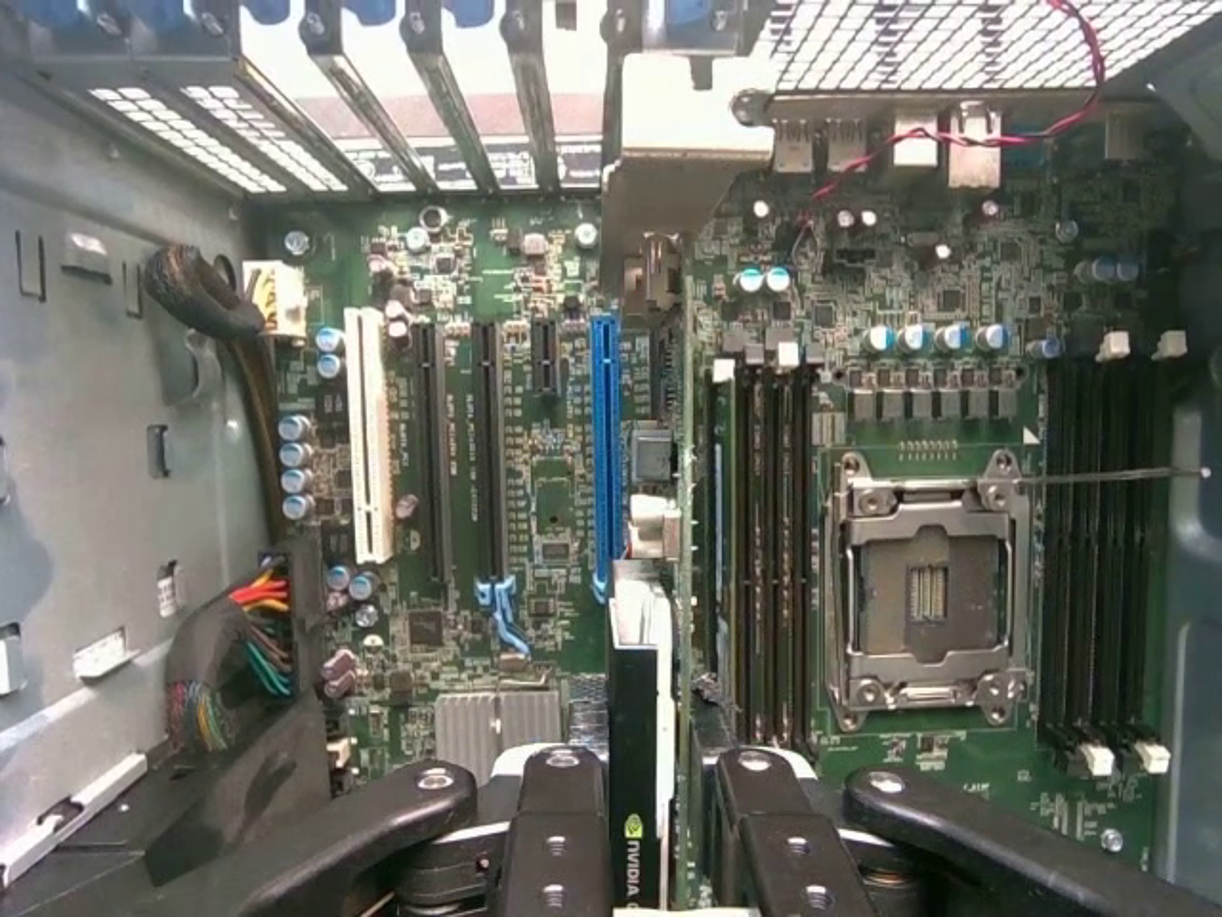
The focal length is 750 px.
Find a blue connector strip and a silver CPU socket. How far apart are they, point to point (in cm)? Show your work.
Blue connector strip: pixel (604, 329), depth ≈ 25.9 cm
Silver CPU socket: pixel (927, 564), depth ≈ 27.1 cm
Gap in the image plane ≈ 14.3 cm
Depth gap = 27.1 − 25.9 = 1.2 cm
Straight-line distance = √(gap in the image plane² + depth gap²) = √(14.3² + 1.2²) = 14.4 cm
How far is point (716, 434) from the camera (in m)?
0.256
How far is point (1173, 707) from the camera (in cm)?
27.4
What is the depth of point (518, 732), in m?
0.270
